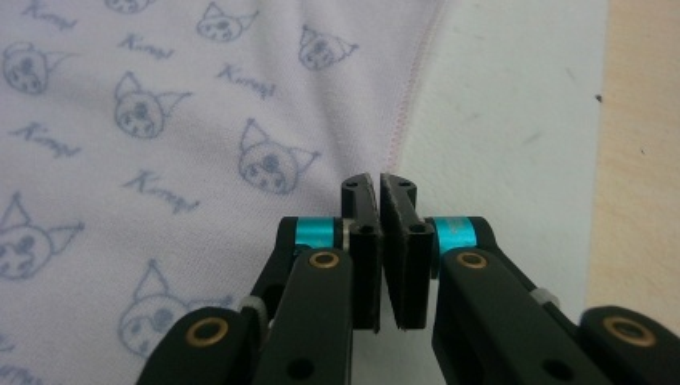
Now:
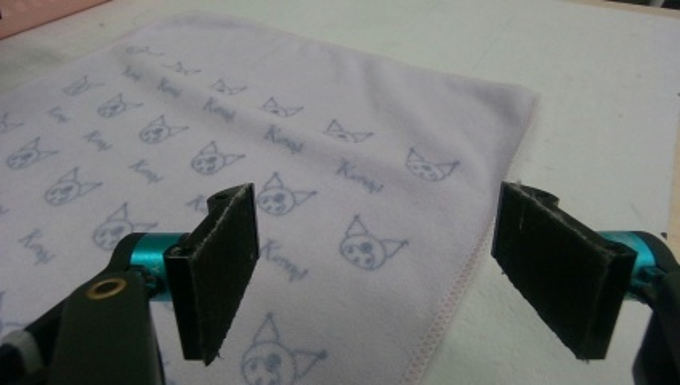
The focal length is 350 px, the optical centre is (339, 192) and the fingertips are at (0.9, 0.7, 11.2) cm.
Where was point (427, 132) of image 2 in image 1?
[322, 10]
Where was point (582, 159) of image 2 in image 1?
[515, 24]
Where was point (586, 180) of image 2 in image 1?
[520, 47]
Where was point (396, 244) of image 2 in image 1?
[307, 155]
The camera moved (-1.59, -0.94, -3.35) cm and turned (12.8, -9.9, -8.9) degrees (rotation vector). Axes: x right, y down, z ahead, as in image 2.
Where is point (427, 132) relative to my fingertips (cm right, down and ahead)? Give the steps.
Match in image 1: (322, 10)
Lens distortion: small
With the camera's turn undone = (322, 10) rotated by (-12.8, 9.9, 8.9) degrees = (402, 103)
Parallax in y = 103 - 132 = -29 px
Pixels from centre = 103 - 192 = -89 px
Depth = (focal length * move down - pixels from centre * move ahead) / parallax = (350 * (-0.94) - (-89) * (-3.35)) / (-29) = (-329 - 298.15) / (-29) = -627.15 / (-29) = 21.6 cm
Right of the camera = (x - centre x) * depth / focal length = (427 - 339) * 21.6 / 350 = 5.4 cm
Down from the camera = (y - centre y) * depth / focal length = (132 - 192) * 21.6 / 350 = -3.7 cm
From the fingertips = (right, down, depth) - fingertips = (5.4, -3.7, 21.6) - (0.9, 0.7, 11.2) = (4.5, -4.4, 10.4) cm
Would the fingertips close on that exact spot? no
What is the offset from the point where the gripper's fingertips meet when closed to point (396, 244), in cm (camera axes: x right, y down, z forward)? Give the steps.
Match in image 1: (307, 155)
Lens distortion: small
With the camera's turn undone = (307, 155) rotated by (-12.8, 9.9, 8.9) degrees = (368, 234)
Parallax in x = 368 - 396 = -28 px
Pixels from centre = 368 - 339 = 29 px
Depth = (focal length * move right - pixels from centre * move ahead) / parallax = (350 * (-1.59) - 29 * (-3.35)) / (-28) = (-556.5 - (-97.15)) / (-28) = -459.35 / (-28) = 16.4 cm
Right of the camera = (x - centre x) * depth / focal length = (396 - 339) * 16.4 / 350 = 2.7 cm
Down from the camera = (y - centre y) * depth / focal length = (244 - 192) * 16.4 / 350 = 2.4 cm
From the fingertips = (right, down, depth) - fingertips = (2.7, 2.4, 16.4) - (0.9, 0.7, 11.2) = (1.8, 1.7, 5.2) cm
Would the fingertips close on that exact spot? no
